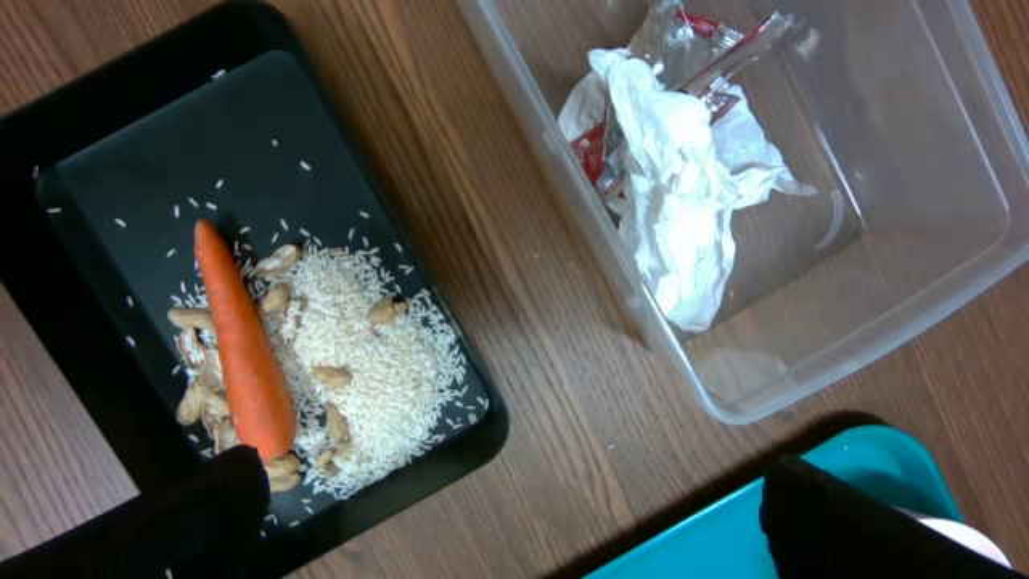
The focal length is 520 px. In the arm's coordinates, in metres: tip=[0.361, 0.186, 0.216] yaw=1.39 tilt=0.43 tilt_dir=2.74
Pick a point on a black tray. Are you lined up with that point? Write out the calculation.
Black tray: pixel (163, 126)
Going straight down, the gripper lands at: (476, 332)
Error right in the picture: about -0.177 m
Error up in the picture: about 0.116 m
Picture right, in the arm's axes = (cos(yaw), sin(yaw)) = (cos(1.39), sin(1.39)) = (0.180, 0.984)
Picture up, in the arm's axes = (-sin(yaw), cos(yaw)) = (-0.984, 0.180)
Move = error right * picture right + error up * picture up = -0.177 * (0.180, 0.984) + 0.116 * (-0.984, 0.180) = (-0.146, -0.153) m
Goal = tip + move = (0.361, 0.186) + (-0.146, -0.153) = (0.215, 0.033) m
Distance to move = sqrt((-0.146)^2 + (-0.153)^2) = 0.211 m
Lined up (within 0.02 m)? 0.211 >= 0.02, so no
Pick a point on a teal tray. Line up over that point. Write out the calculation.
Teal tray: pixel (873, 457)
Going straight down, the gripper lands at: (476, 332)
Error right in the picture: about 0.256 m
Error up in the picture: about -0.081 m
Picture right, in the arm's axes = (cos(yaw), sin(yaw)) = (cos(1.39), sin(1.39)) = (0.180, 0.984)
Picture up, in the arm's axes = (-sin(yaw), cos(yaw)) = (-0.984, 0.180)
Move = error right * picture right + error up * picture up = 0.256 * (0.180, 0.984) + (-0.081) * (-0.984, 0.180) = (0.126, 0.237) m
Goal = tip + move = (0.361, 0.186) + (0.126, 0.237) = (0.487, 0.423) m
Distance to move = sqrt(0.126^2 + 0.237^2) = 0.268 m
Lined up before the move (within 0.02 m)? 0.268 >= 0.02, so no
